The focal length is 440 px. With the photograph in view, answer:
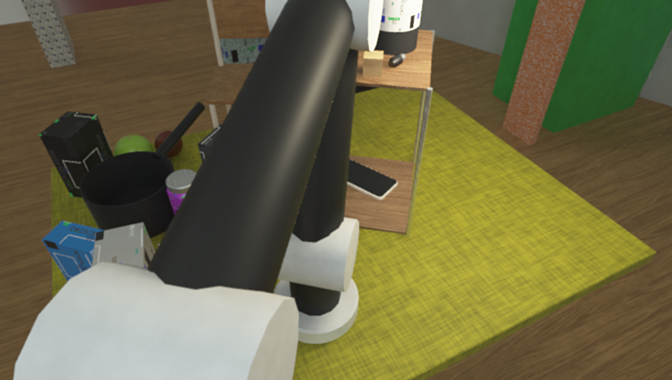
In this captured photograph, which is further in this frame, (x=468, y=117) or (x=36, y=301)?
(x=36, y=301)

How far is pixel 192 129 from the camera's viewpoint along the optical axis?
2.818m

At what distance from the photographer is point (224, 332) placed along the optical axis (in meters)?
0.214

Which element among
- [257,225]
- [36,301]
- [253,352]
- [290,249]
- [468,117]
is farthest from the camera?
[36,301]

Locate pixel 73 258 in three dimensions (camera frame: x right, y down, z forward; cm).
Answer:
(-36.7, 9.6, 61.7)

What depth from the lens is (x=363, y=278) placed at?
2.561 ft

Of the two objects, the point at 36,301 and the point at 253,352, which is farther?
the point at 36,301

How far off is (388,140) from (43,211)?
1987 mm

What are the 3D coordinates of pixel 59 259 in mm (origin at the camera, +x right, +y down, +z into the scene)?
(-393, 99, 630)

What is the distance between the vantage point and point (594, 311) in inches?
70.52

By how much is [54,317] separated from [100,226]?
0.688 m

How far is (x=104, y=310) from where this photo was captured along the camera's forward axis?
8.80 inches

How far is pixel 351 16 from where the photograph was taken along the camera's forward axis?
45.9 centimetres

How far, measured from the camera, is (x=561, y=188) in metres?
0.965

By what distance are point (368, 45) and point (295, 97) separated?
0.589 feet

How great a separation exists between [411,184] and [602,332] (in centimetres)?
128.2

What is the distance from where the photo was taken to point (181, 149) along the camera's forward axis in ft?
3.425

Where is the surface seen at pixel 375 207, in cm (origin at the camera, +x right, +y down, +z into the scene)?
(8.1, 3.5, 91.3)

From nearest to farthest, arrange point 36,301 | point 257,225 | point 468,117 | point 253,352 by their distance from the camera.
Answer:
point 253,352 < point 257,225 < point 468,117 < point 36,301

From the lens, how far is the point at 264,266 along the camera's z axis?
0.273 m

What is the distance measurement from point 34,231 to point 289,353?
2.346m

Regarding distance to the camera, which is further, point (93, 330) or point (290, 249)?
point (290, 249)

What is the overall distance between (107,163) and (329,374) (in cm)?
60.6
